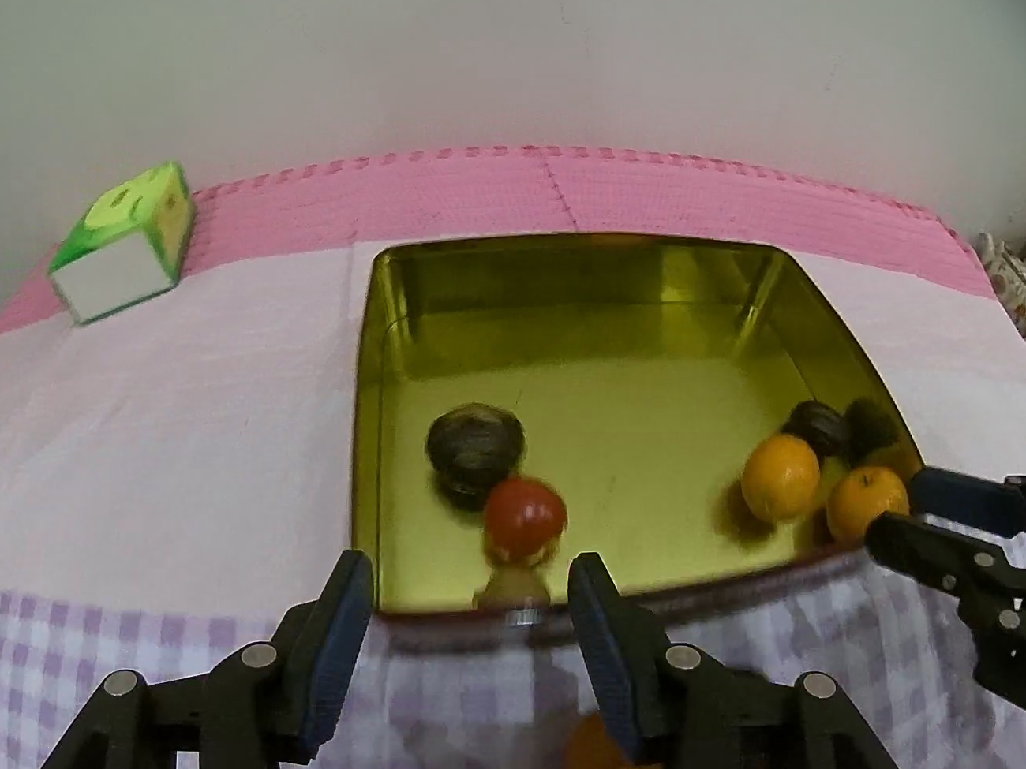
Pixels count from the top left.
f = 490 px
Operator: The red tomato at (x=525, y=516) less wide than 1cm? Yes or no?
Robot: no
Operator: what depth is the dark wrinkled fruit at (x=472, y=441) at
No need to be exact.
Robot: It's roughly 19cm from the lens.
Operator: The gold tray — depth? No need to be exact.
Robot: Looks like 24cm.
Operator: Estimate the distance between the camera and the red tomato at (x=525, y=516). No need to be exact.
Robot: Around 17cm.
